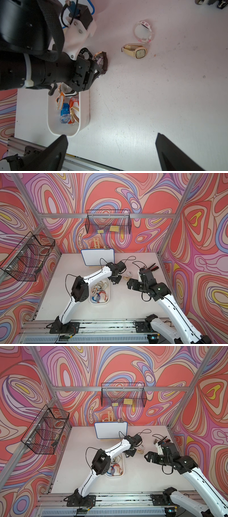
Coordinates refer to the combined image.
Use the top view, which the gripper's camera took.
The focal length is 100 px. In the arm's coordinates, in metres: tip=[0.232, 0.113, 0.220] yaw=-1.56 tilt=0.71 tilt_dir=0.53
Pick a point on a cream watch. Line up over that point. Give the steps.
Cream watch: pixel (137, 51)
Where the gripper would land: (142, 112)
Gap right in the image: about -0.004 m
Gap up in the image: about 0.170 m
Image right, in the arm's axes = (cos(yaw), sin(yaw)) = (cos(-1.56), sin(-1.56)) = (0.011, -1.000)
Image up, in the arm's axes = (-sin(yaw), cos(yaw)) = (1.000, 0.011)
Move = gap right * image right + gap up * image up = -0.004 * (0.011, -1.000) + 0.170 * (1.000, 0.011) = (0.170, 0.006) m
New position = tip + move = (0.232, 0.113) + (0.170, 0.006) = (0.402, 0.119) m
Length of the move = sqrt(0.170^2 + 0.006^2) = 0.170 m
Lined up before the move (within 0.02 m)? 0.170 >= 0.02, so no
